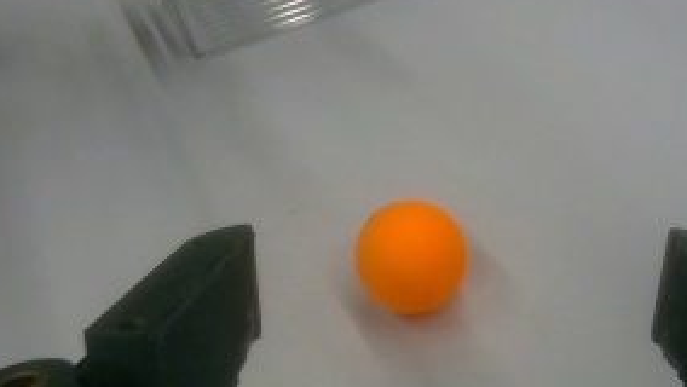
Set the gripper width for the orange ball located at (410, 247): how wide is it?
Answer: 0.038m
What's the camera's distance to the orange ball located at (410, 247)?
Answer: 0.176m
